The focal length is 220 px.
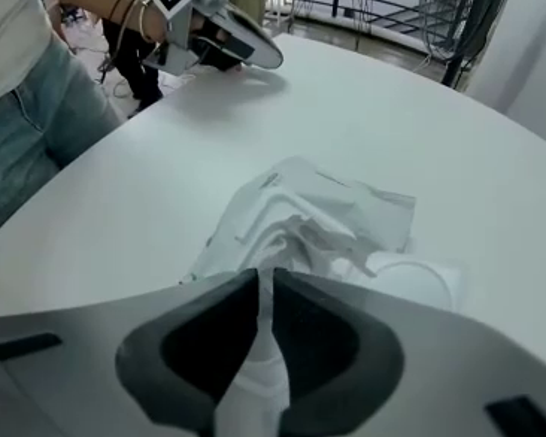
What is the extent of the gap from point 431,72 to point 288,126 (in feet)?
7.374

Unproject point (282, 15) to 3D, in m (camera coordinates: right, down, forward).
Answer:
(0.123, -2.287, 1.904)

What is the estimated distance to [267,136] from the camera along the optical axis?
21.4 cm

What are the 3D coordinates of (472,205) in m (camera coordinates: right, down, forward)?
(0.186, -0.002, 0.174)

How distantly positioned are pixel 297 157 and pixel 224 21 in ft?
0.571

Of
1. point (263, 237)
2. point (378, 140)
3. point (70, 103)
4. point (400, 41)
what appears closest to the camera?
point (263, 237)

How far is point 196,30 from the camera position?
0.625 feet

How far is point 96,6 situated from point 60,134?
0.198 metres

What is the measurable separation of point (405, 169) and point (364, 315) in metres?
0.171

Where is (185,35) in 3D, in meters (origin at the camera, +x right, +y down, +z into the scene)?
(-0.096, -0.191, 0.179)

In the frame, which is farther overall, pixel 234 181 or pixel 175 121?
pixel 175 121

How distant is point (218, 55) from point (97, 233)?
25.4 centimetres

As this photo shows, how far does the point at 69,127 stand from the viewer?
252 mm

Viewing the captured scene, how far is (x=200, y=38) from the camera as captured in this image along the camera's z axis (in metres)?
0.202

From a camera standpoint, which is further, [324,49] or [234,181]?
[324,49]

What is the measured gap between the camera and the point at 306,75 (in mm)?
265

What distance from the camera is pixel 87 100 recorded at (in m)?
0.257

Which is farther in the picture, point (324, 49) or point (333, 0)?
point (333, 0)

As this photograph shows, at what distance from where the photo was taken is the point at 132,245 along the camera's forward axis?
0.166 metres

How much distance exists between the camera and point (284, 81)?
258mm

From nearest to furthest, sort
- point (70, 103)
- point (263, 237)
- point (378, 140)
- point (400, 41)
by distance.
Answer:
point (263, 237) → point (378, 140) → point (70, 103) → point (400, 41)

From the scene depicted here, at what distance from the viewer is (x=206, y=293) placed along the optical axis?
0.296 ft

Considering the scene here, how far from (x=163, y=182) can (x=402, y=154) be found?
23.2cm
